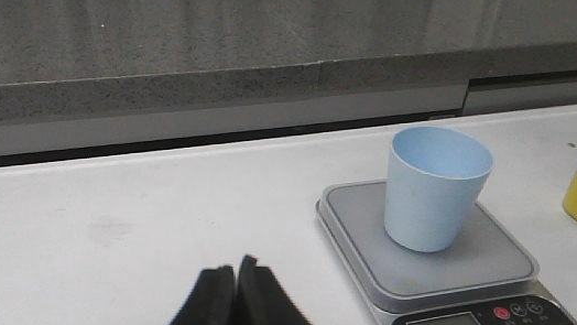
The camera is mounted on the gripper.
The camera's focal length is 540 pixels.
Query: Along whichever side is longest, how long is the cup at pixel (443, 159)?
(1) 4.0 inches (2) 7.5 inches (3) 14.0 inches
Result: 1
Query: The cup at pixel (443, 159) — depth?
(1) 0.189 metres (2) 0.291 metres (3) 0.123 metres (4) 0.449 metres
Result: 4
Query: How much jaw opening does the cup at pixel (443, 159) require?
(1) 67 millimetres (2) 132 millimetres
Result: 1
